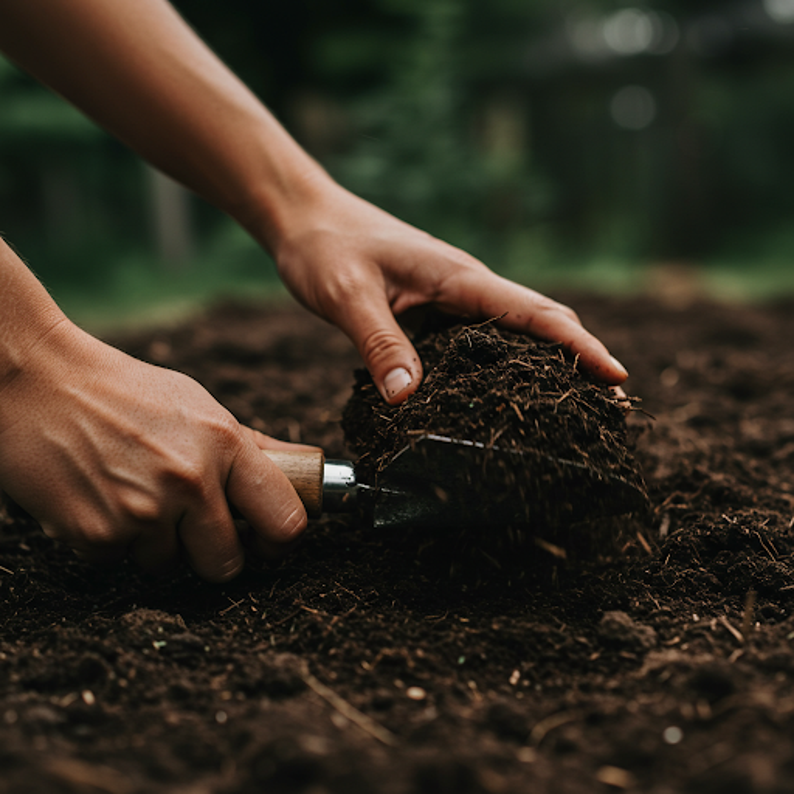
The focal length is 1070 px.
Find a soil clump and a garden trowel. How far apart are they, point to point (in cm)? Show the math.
Soil clump: at (501, 436), depth ≈ 52.6 cm
Garden trowel: at (461, 486), depth ≈ 53.1 cm
Offset in the image plane ≈ 3.2 cm
Depth offset = 53.1 - 52.6 = 0.5 cm
Total distance = √(offset in the image plane² + depth offset²) = √(3.2² + 0.5²) = 3.2 cm
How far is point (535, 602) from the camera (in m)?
0.545
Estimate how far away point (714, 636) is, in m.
0.509
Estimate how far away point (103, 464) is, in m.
0.522
